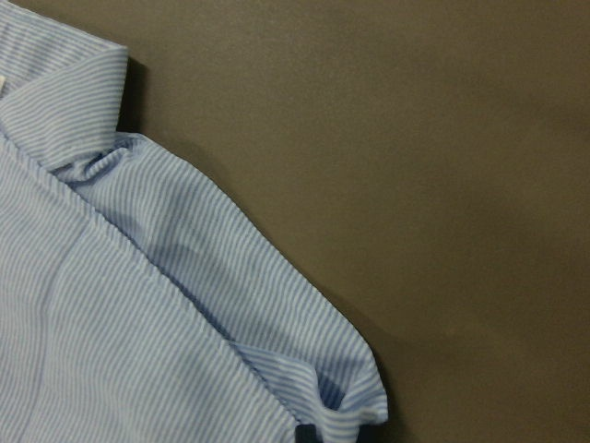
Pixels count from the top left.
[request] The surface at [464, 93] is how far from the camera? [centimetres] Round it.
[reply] 15 centimetres
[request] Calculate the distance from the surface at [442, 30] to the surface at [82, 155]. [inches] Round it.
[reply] 6 inches
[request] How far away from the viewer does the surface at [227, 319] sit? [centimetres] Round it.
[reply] 17 centimetres
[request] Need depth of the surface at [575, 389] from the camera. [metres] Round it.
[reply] 0.14 metres
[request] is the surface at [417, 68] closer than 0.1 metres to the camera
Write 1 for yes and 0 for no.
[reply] 0
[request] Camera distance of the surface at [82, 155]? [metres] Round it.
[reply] 0.19 metres
